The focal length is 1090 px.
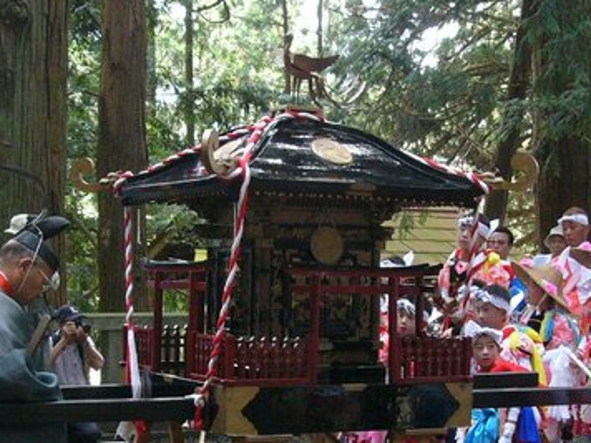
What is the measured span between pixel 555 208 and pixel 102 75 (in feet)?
18.3

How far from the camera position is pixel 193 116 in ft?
47.9

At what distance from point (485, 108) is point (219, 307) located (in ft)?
29.9

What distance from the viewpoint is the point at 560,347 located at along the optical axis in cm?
798

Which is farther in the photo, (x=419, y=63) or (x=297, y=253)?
(x=419, y=63)

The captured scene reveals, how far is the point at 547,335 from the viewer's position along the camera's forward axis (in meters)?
9.00

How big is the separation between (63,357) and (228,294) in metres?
4.96

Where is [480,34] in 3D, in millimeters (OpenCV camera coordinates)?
(2680, -2707, 15960)

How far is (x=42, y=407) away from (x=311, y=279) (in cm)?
125

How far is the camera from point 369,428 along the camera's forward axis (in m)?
4.88

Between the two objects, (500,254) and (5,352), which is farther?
(500,254)

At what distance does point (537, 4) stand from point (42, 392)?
26.5 ft

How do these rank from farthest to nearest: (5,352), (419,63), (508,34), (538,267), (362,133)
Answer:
(508,34) → (419,63) → (538,267) → (362,133) → (5,352)

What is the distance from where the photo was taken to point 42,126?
832 centimetres

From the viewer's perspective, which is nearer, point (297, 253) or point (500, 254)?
point (297, 253)

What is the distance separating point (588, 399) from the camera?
5268mm

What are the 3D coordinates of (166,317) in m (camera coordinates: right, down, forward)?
(-1.21, 0.90, 10.21)

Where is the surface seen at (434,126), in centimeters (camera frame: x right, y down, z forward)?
(182, -124, 1440)

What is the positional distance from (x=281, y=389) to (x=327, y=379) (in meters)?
0.44

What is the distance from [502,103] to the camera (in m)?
13.6

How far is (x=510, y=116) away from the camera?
11.6m

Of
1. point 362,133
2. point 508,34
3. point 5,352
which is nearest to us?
point 5,352

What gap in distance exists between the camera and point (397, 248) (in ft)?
61.1
